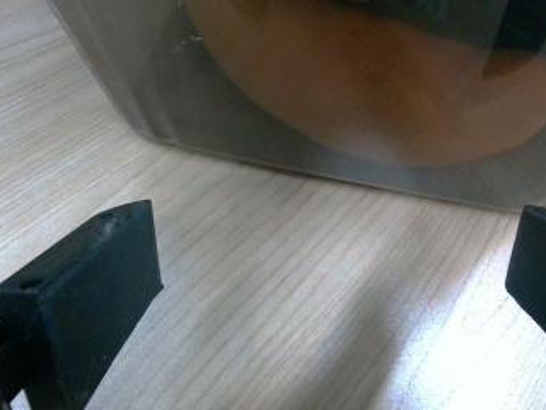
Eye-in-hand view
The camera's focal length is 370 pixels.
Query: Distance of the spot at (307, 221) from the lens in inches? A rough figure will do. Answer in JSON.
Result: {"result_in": 5}
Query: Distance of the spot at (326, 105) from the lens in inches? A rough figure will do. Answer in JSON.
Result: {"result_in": 4}
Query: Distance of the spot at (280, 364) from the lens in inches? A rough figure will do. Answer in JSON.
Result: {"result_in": 5}
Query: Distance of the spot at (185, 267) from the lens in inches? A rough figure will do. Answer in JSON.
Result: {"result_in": 5}
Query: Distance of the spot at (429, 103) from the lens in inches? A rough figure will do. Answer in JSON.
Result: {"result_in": 4}
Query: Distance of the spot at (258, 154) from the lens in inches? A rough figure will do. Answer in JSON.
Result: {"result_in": 5}
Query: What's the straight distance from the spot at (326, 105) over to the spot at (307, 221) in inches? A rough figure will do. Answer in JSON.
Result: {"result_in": 2}
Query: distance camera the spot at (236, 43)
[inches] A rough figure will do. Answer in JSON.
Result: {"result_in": 4}
